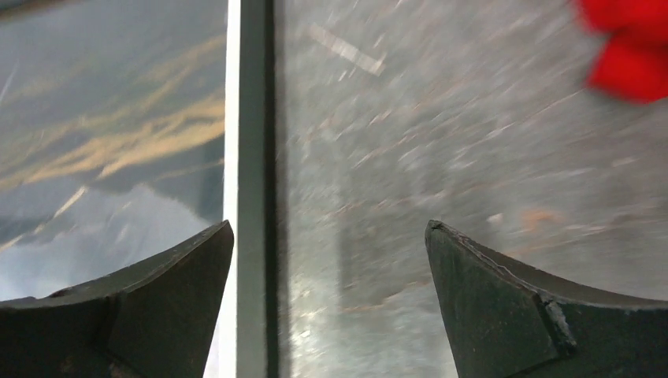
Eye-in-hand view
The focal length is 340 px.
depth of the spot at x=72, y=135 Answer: 30.2 centimeters
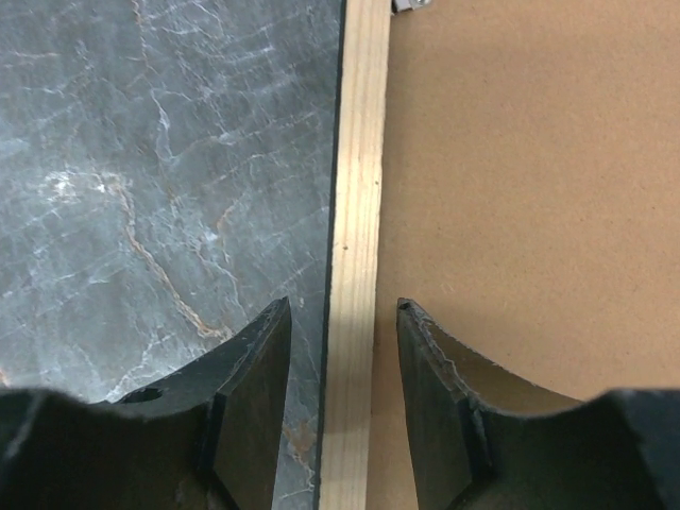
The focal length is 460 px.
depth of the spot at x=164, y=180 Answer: 16.0 centimeters
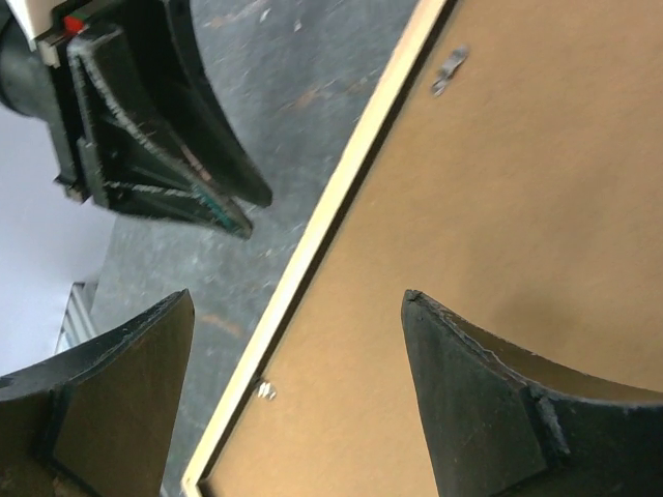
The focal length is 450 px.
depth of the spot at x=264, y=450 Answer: 26.6 centimeters
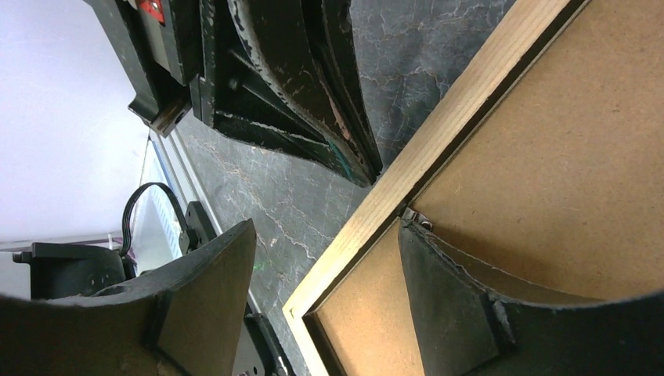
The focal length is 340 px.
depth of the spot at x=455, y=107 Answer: 12.6 centimeters
